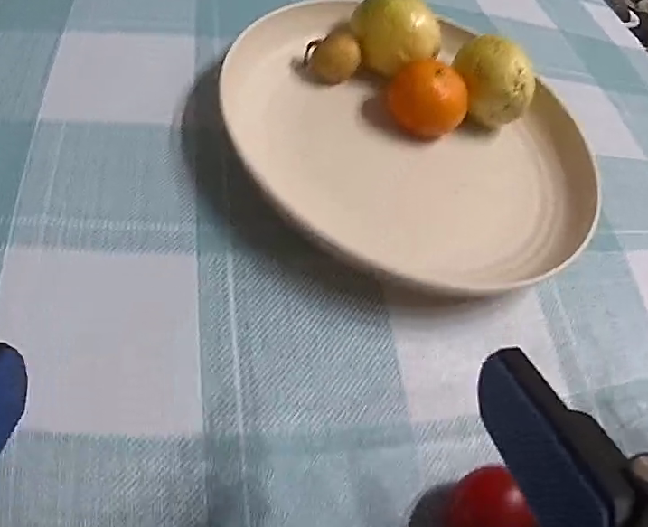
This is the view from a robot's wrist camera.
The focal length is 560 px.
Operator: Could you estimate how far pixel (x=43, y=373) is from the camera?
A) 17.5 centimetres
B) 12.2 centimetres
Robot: A) 17.5 centimetres
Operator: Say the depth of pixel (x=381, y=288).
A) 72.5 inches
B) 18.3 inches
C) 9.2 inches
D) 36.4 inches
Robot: C) 9.2 inches
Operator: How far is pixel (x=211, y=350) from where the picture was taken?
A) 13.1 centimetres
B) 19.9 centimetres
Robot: B) 19.9 centimetres
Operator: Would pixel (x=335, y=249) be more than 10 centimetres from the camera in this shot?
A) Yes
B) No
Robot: A) Yes
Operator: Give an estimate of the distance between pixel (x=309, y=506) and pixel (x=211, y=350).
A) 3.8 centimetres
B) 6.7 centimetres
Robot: B) 6.7 centimetres
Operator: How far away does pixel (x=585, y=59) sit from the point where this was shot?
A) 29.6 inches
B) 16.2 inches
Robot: B) 16.2 inches
